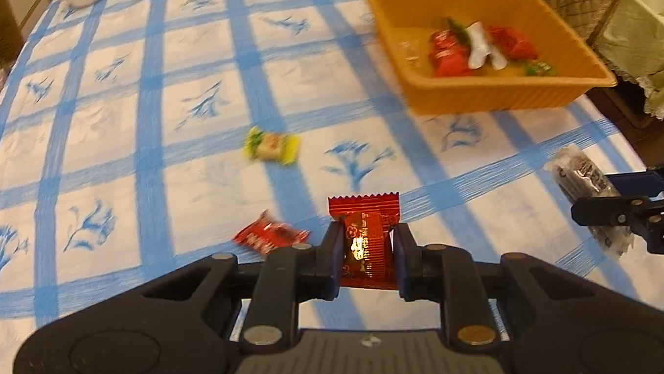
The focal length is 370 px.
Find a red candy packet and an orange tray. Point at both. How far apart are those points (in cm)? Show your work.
Red candy packet: at (263, 235), depth ≈ 24.7 cm
Orange tray: at (410, 7), depth ≈ 45.2 cm
Gap in the image plane ≈ 27.3 cm
Depth gap = 45.2 - 24.7 = 20.5 cm
Total distance = √(gap in the image plane² + depth gap²) = √(27.3² + 20.5²) = 34.1 cm
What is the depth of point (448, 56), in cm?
39.4
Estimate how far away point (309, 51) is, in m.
0.41
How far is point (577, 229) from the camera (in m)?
0.30
